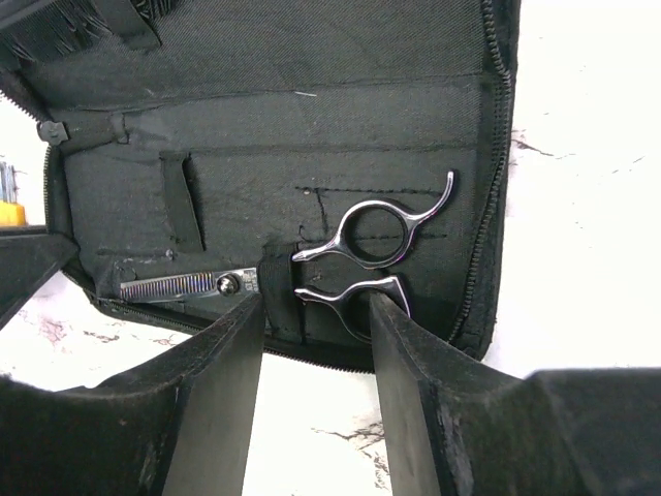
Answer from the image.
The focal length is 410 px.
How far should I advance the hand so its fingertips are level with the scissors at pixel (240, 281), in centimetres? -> Close to 2.0cm.
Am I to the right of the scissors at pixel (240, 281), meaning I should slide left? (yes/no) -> Yes.
